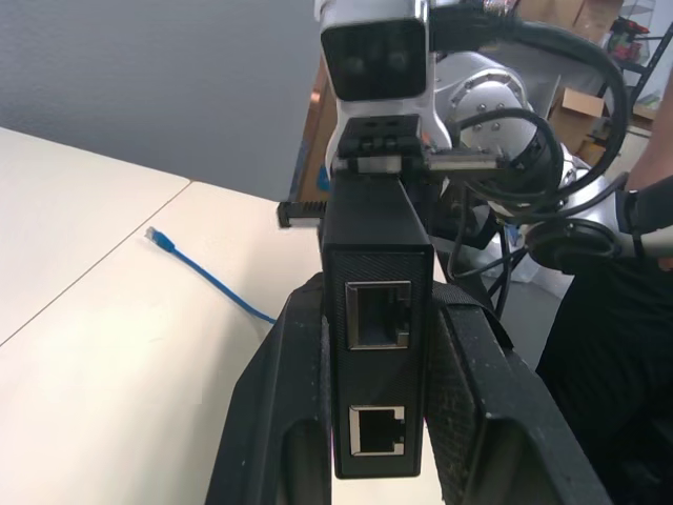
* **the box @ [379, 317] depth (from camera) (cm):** 7.9
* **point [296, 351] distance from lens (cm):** 6.8
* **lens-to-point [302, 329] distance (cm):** 7.4
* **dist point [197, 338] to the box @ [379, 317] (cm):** 29.1
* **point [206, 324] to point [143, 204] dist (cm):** 22.5
